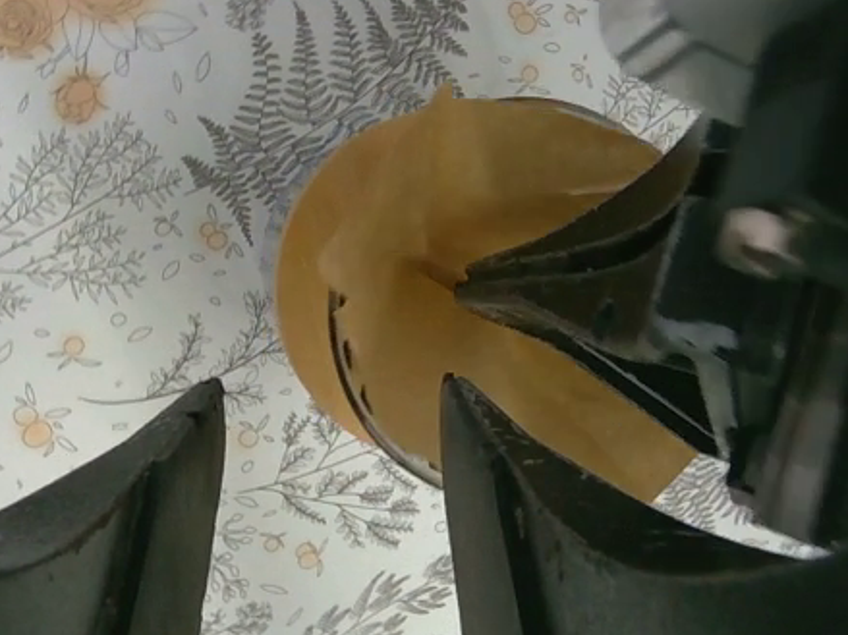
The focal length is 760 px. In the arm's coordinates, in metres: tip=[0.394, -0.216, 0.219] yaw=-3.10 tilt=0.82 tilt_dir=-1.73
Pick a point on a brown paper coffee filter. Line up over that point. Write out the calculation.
Brown paper coffee filter: at (458, 182)
Going straight down, the gripper lands at: (241, 315)
Offset right in the image ≈ 0.044 m
Offset up in the image ≈ 0.047 m
Image right, in the arm's axes = (cos(yaw), sin(yaw)) = (cos(-3.10), sin(-3.10)) = (-0.999, -0.042)
Image up, in the arm's axes = (-sin(yaw), cos(yaw)) = (0.042, -0.999)
Move = offset right · image right + offset up · image up = 0.044 · (-0.999, -0.042) + 0.047 · (0.042, -0.999) = (-0.042, -0.049) m
New position = tip + move = (0.394, -0.216) + (-0.042, -0.049) = (0.352, -0.265) m
Distance to move = √((-0.042)² + (-0.049)²) = 0.065 m
Already lined up (within 0.02 m)? 0.065 ≥ 0.02, so no
